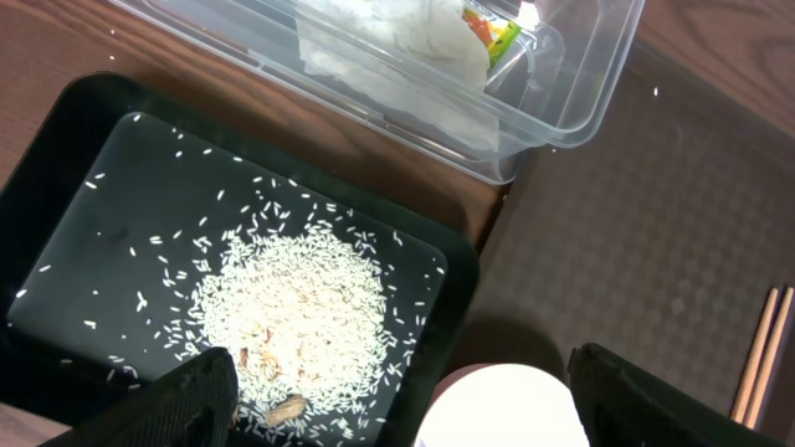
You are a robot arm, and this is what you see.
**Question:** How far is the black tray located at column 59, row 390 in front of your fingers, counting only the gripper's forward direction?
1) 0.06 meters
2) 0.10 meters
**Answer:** 2

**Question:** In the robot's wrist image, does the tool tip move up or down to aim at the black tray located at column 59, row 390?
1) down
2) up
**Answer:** 1

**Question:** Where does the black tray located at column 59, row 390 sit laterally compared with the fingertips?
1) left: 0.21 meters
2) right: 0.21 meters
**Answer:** 1

